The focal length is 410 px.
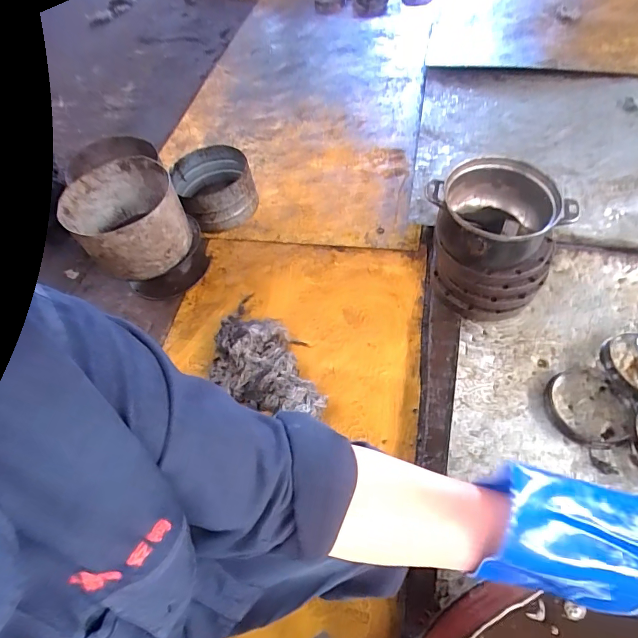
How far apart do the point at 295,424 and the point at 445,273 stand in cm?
70.5

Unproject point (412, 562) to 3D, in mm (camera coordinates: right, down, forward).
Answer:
(74, 192, 321)

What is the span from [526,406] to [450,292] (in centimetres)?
29.7

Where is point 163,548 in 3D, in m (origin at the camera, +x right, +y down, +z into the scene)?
(-0.095, 0.141, 0.251)

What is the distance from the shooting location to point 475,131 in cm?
136.1

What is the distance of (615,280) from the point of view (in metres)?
0.988

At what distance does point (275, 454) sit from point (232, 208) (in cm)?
102.6

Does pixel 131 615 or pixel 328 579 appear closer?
pixel 131 615

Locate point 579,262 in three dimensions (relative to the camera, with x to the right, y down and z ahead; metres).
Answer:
(0.644, -0.140, 1.008)

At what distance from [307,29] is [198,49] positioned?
28.47 inches

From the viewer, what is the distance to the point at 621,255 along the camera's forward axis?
1005mm

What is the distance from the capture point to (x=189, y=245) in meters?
1.095

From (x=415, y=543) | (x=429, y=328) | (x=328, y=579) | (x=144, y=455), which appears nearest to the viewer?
(x=144, y=455)

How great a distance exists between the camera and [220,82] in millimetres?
1841

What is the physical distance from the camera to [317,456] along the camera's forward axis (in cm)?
32.4

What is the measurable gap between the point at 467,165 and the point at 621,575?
78.6 cm

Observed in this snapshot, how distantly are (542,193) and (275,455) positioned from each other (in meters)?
0.821

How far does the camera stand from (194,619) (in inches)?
15.91

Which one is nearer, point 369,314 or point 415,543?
point 415,543

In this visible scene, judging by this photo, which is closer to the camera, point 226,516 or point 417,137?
point 226,516

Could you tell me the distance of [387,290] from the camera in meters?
1.068

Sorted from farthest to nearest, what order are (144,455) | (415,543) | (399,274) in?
(399,274) > (415,543) > (144,455)

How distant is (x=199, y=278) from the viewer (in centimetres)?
118.7
